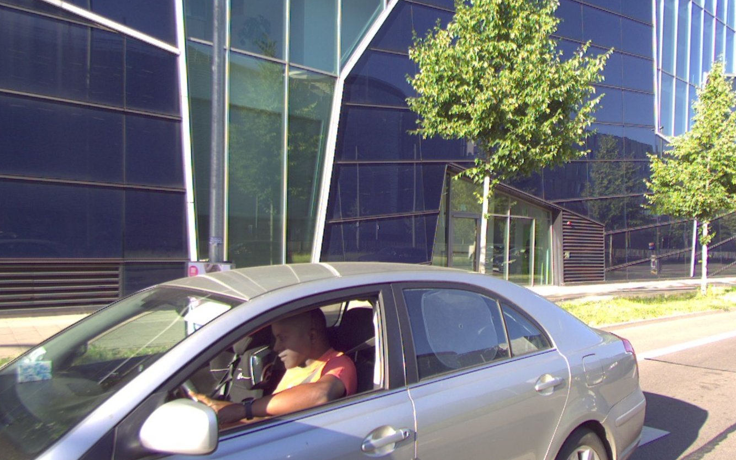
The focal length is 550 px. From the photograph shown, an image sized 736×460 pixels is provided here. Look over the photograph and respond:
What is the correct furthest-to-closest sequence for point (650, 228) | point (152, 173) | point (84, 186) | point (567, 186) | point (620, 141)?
point (650, 228), point (620, 141), point (567, 186), point (152, 173), point (84, 186)

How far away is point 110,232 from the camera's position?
1052 cm

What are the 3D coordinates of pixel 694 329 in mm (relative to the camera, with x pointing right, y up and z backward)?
(6334, -1845, -10069)

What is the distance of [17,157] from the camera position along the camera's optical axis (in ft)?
31.9

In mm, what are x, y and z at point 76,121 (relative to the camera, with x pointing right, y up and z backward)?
(-5110, 1821, -10256)

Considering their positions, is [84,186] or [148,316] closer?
[148,316]

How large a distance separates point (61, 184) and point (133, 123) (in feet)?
5.40

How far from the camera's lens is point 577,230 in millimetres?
19151

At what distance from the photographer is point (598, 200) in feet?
65.6

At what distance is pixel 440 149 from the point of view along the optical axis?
50.1 ft

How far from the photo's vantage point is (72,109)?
10210 mm

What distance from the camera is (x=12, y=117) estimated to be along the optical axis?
9673 millimetres

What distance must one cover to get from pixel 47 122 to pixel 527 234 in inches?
619

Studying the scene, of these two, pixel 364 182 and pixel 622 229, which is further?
pixel 622 229

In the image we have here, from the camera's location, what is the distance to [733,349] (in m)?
7.99

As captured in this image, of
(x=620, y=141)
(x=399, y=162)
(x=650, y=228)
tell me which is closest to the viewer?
(x=399, y=162)

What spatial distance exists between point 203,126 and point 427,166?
604cm

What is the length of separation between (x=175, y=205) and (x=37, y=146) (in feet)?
7.94

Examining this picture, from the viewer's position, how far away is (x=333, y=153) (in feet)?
43.5

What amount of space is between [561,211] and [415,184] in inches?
267

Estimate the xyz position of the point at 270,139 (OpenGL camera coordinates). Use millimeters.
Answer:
(-2821, 2553, -16603)

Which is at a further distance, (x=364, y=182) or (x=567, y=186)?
(x=567, y=186)

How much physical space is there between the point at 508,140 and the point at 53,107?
7803 mm
